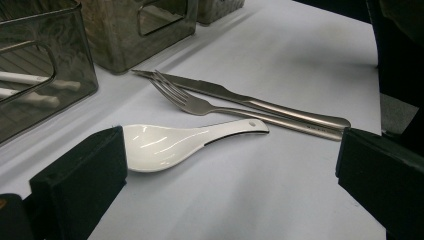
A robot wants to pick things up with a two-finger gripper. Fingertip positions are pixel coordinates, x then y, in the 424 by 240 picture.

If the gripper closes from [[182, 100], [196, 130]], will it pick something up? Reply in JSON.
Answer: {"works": false, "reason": "finger_hits_object"}

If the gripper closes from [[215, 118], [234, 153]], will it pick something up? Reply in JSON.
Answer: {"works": true}

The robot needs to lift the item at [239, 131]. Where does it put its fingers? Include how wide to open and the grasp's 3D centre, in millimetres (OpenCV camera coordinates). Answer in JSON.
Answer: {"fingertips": [[198, 122], [213, 161]], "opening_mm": 41, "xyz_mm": [-5, 17, 179]}

